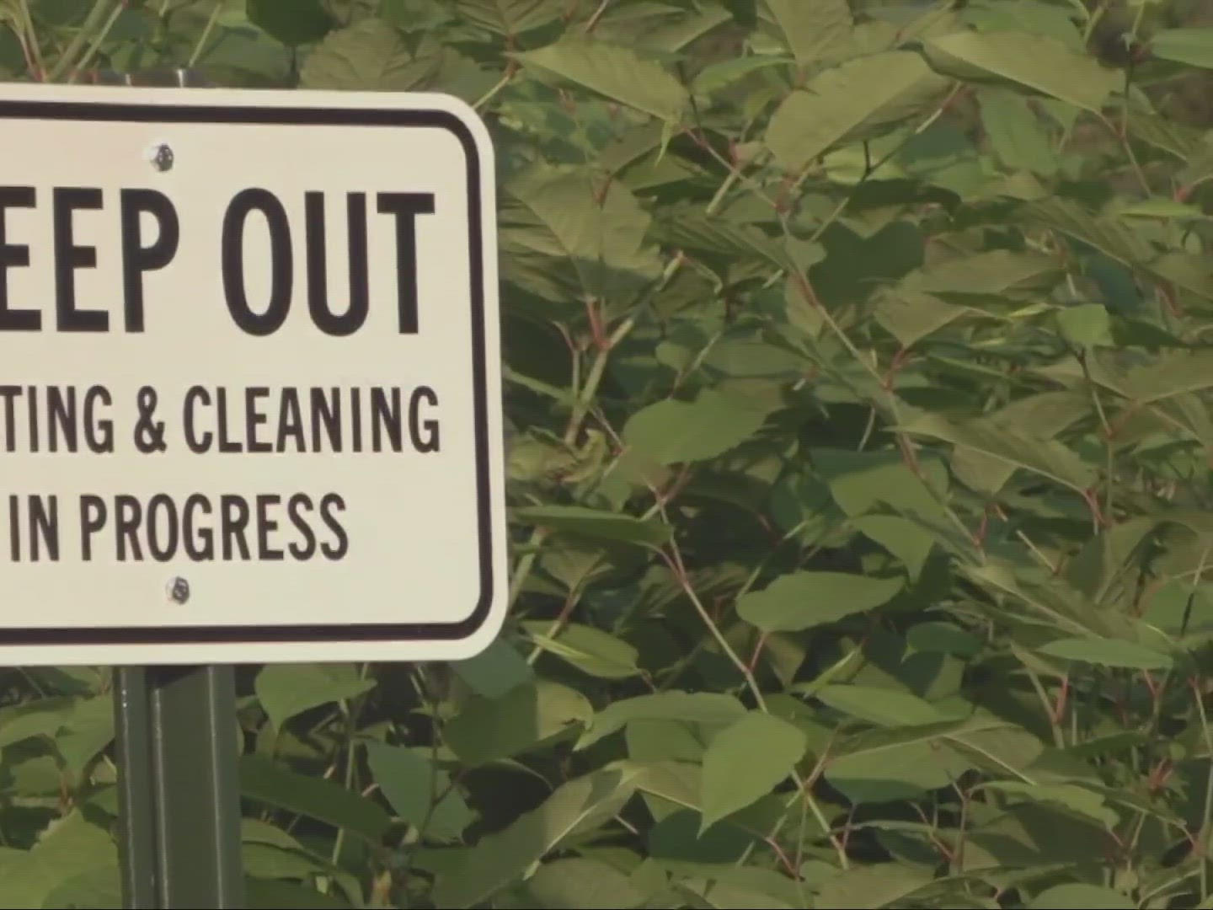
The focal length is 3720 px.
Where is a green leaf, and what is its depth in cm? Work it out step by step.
Position in the image: (536, 836)
Opposite edges: (434, 901), (636, 771)
Size in the image = √((636 − 434)² + (901 − 771)²) = 240 px
True size ≈ 18.8 cm
Distance from the camera = focal length × true size / size in the image = 3720 × 18.8 / 240 = 291.4 cm
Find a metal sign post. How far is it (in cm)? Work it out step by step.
Position in the image: (177, 787)
Opposite edges: (173, 667), (183, 904)
Size in the image = √((183 − 173)² + (904 − 667)²) = 237 px
True size ≈ 15.2 cm
Distance from the camera = focal length × true size / size in the image = 3720 × 15.2 / 237 = 238.6 cm
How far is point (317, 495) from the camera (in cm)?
243.9
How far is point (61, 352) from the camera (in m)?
2.417
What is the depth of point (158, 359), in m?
2.424
